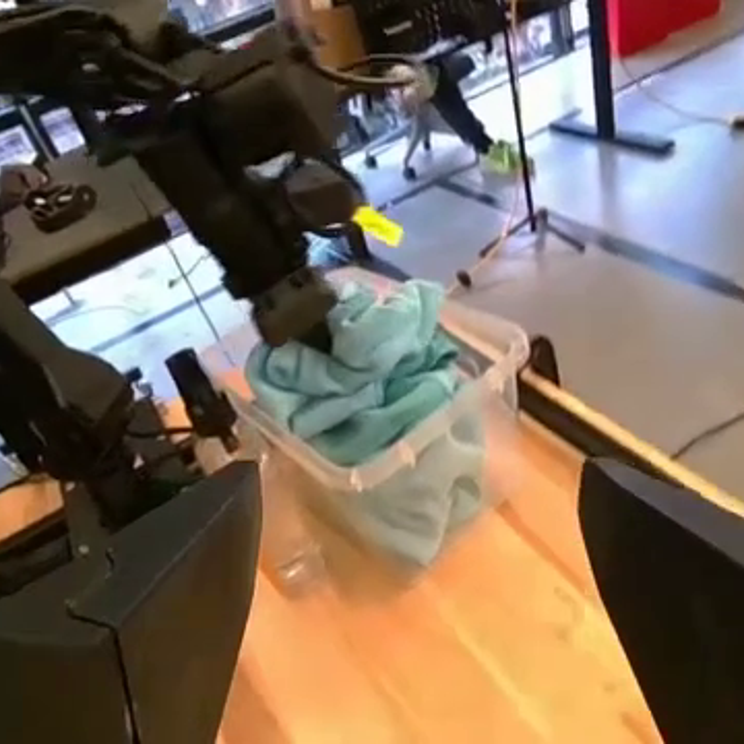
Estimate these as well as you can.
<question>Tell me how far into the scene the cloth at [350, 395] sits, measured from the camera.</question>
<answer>49.3 centimeters</answer>
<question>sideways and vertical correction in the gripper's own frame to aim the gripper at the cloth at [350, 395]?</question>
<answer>left: 2.3 centimeters, down: 13.4 centimeters</answer>
